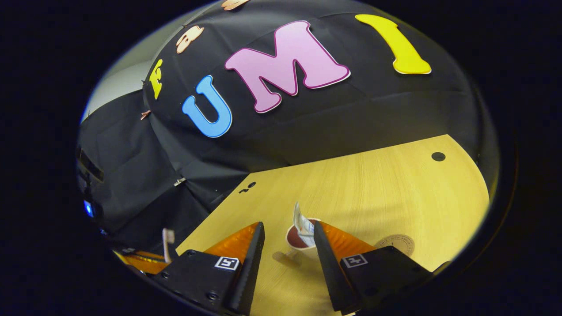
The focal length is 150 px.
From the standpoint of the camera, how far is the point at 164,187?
0.808m

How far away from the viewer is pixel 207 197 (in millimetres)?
1011

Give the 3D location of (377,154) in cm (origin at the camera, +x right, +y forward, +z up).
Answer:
(35.5, 43.5, 1.7)

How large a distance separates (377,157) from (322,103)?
0.291m

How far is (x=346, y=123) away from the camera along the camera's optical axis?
17.88 inches

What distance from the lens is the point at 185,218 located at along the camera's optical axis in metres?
0.886

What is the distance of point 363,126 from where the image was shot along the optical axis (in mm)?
434

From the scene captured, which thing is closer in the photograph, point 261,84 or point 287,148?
point 261,84

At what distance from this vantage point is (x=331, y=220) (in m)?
0.298

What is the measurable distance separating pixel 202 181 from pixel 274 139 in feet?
2.433

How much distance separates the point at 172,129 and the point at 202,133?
15.40 inches

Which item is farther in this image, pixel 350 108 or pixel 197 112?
pixel 197 112

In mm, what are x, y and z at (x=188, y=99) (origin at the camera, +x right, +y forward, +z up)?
(-511, 604, 371)

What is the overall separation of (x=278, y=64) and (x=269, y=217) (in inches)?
22.85

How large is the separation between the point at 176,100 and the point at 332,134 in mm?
905

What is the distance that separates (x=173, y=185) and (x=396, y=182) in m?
1.325

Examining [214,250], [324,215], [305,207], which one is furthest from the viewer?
[305,207]

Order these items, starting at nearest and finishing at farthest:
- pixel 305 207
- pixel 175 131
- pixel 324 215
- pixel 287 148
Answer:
pixel 324 215, pixel 305 207, pixel 287 148, pixel 175 131

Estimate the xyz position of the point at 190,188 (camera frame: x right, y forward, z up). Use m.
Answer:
(-0.763, 0.988, -0.281)

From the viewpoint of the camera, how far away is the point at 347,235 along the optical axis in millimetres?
97

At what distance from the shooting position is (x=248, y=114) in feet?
1.859

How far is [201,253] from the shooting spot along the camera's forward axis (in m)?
0.062
